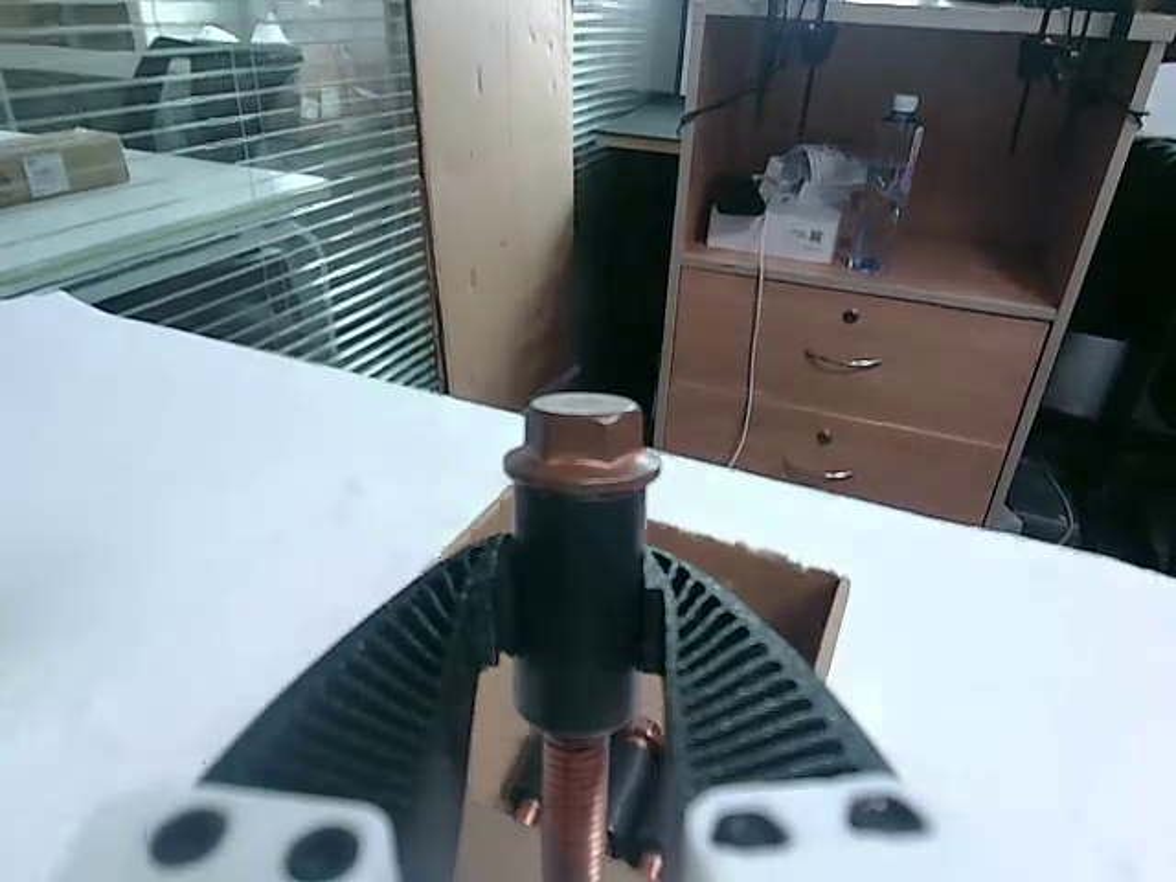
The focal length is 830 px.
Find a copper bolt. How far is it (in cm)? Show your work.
Pixel: (574, 761)
Endpoints: (542, 808), (605, 808)
Span in pixels = 605 - 542 = 63 px
Physical span ≈ 1.1 cm
Distance = focal length * physical span / span in pixels = 830 * 1.1 / 63 = 14.5 cm
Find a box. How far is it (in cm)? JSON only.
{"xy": [794, 598], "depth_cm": 37.5}
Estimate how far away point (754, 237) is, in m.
1.57
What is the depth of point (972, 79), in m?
1.50
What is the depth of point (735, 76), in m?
1.49
